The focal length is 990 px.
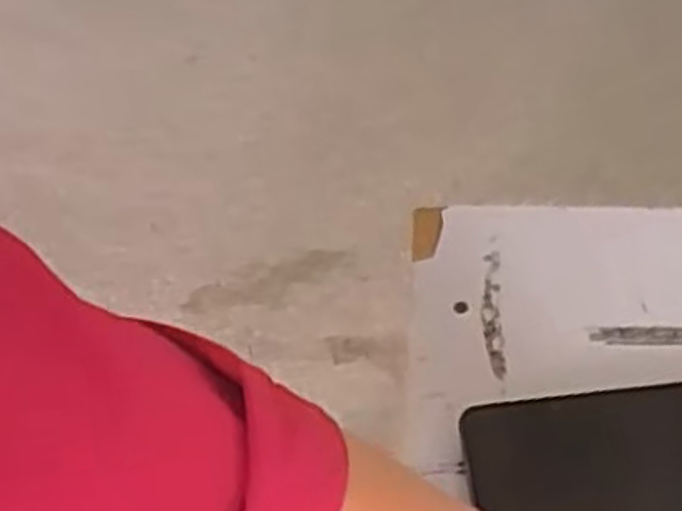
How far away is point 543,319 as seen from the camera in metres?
0.535

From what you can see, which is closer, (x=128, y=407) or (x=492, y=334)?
(x=128, y=407)

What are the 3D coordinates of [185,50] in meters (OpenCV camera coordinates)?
(-0.268, -0.361, 1.781)

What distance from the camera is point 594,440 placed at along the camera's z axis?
476 millimetres

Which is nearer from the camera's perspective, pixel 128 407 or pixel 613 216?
pixel 128 407

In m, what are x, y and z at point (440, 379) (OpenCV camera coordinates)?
(0.052, 0.063, 0.511)

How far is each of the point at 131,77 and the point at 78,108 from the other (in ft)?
0.330

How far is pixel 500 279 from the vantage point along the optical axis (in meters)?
0.550

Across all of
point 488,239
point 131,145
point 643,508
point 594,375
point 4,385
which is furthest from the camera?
point 131,145

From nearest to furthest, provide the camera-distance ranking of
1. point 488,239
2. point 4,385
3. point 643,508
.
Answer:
1. point 4,385
2. point 643,508
3. point 488,239

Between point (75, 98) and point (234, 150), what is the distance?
29.0 centimetres

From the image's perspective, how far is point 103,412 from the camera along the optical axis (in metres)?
0.272

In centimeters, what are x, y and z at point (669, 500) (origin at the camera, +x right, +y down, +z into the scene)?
(15.3, 11.4, 45.4)

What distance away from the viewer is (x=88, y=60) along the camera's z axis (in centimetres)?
175.1

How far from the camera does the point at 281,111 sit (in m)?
1.664

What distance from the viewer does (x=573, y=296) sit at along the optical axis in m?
0.543

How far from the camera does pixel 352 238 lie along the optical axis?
1.585 metres

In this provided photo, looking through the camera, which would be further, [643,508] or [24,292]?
[643,508]

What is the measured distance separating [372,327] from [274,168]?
322mm

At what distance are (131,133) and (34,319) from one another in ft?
4.905

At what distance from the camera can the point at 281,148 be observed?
5.419 ft

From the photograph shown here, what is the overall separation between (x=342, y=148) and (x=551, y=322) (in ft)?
3.656

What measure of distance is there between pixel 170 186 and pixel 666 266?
123.6 centimetres
